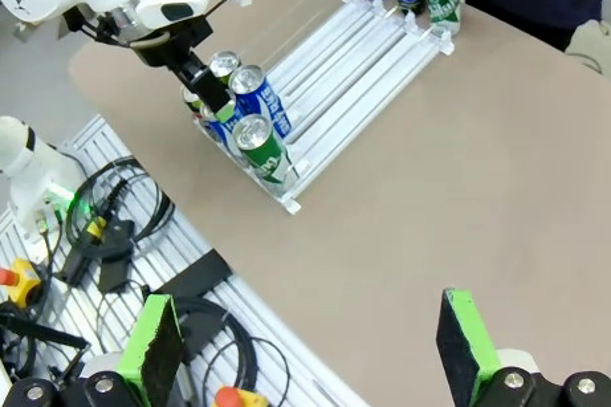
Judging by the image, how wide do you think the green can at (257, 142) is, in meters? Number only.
0.047

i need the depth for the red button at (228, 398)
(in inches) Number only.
24.5

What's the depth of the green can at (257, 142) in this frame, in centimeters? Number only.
59.2

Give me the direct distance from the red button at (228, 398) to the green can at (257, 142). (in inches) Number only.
14.6

